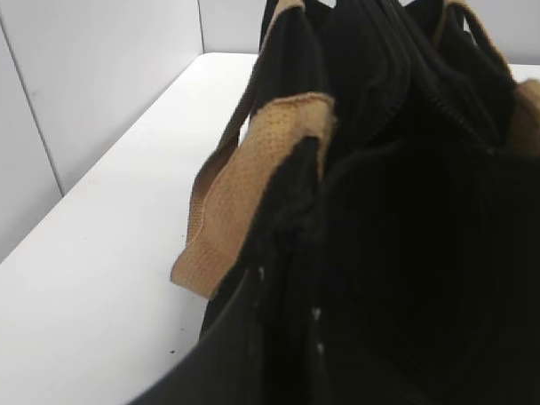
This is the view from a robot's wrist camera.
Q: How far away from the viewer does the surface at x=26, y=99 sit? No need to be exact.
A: 364mm
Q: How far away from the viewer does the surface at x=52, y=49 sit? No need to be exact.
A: 387mm
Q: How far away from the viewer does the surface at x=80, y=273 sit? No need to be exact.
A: 330mm
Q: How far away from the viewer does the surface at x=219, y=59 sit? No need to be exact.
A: 718mm
